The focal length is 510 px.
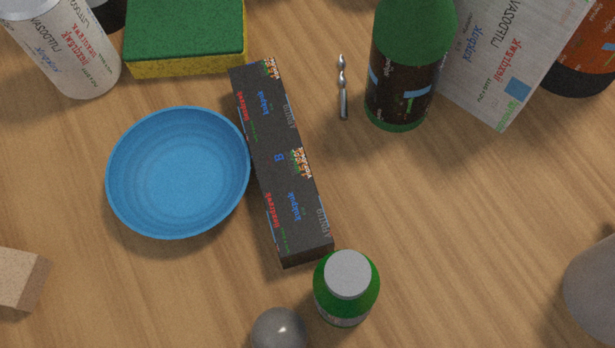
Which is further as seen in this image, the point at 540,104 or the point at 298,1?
the point at 298,1

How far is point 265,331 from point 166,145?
0.198m

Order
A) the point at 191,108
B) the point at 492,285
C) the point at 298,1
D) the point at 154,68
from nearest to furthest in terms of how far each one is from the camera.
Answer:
the point at 492,285
the point at 191,108
the point at 154,68
the point at 298,1

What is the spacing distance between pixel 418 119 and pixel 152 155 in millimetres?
242

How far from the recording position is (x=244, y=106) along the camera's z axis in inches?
17.56

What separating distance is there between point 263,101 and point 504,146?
0.220 m

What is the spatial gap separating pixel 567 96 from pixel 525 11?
16.6 centimetres

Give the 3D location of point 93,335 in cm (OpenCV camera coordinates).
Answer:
(-17.1, 12.9, 41.0)

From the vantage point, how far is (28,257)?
1.344ft

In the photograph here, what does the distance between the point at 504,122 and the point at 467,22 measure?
0.343 feet

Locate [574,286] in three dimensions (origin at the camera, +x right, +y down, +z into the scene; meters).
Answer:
(0.203, 0.086, 0.390)

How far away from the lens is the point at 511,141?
463 millimetres

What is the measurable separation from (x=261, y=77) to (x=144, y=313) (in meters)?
0.223

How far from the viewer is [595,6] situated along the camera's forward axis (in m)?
0.385

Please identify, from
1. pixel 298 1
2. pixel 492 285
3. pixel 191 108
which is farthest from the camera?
pixel 298 1

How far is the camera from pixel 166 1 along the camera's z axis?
1.638ft

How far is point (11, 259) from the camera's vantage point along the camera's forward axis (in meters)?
0.410

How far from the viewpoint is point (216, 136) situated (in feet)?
1.519

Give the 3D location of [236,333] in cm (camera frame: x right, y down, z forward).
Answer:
(-5.7, 12.7, 40.6)

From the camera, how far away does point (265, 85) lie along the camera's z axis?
453mm

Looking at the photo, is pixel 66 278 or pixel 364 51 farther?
pixel 364 51

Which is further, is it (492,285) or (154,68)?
(154,68)

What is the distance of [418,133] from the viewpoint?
470 mm
